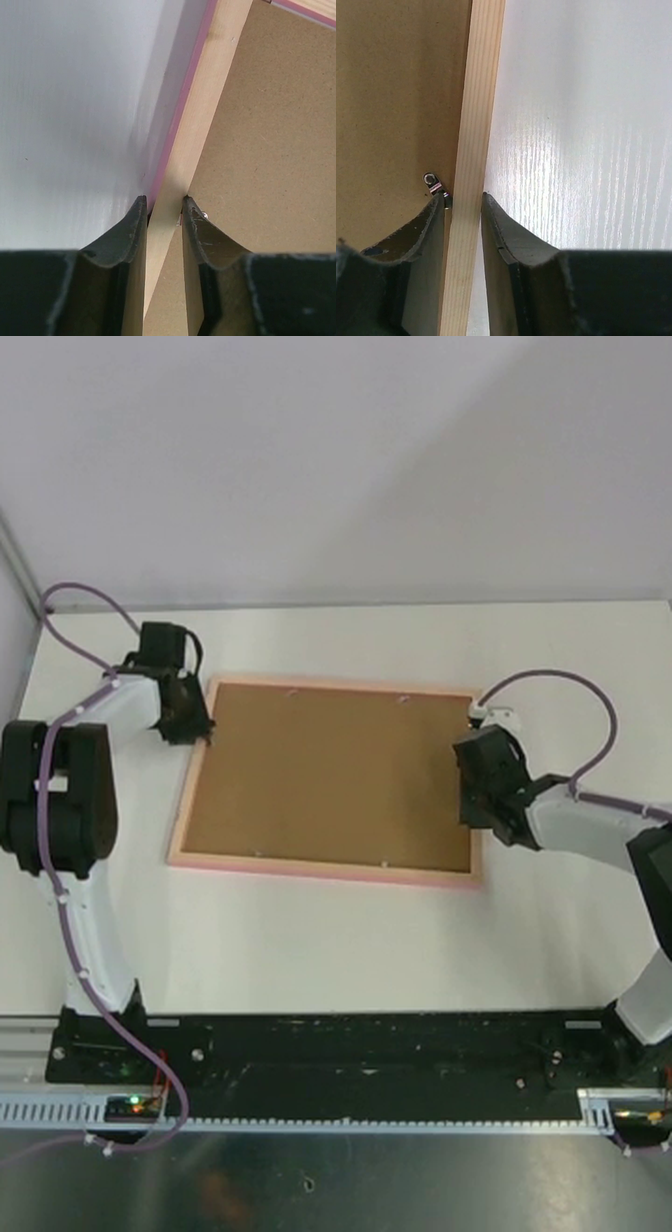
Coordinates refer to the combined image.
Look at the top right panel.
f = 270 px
Query: With a tolerance of 30 mm, is the gripper pointed at the backing board at (342,105)?
(1) No
(2) Yes
Result: 1
Query: How far off are the gripper fingertips from the small metal turn clip at (433,182)? I need it in millimeters.
Result: 20 mm
Query: What lateral correction lines the TCP up with the wood rail at (479,91)? I need it in millimeters.
Result: right by 9 mm
Query: how far in front of the tool tip is the wood rail at (479,91), along the approach
(1) 63 mm
(2) 40 mm
(3) 100 mm
(4) 158 mm
Result: 2
